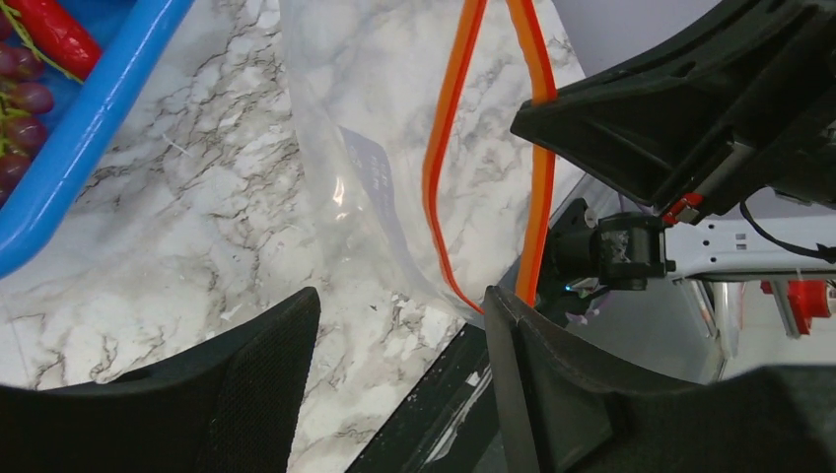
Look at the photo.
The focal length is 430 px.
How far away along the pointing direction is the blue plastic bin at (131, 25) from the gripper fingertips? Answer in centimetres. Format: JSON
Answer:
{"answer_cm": 12.5}
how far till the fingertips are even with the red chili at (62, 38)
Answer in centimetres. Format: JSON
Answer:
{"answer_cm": 17.9}
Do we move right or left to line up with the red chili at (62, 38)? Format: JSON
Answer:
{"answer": "left"}
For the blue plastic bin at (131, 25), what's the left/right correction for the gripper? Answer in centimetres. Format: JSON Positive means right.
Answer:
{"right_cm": -12.8}
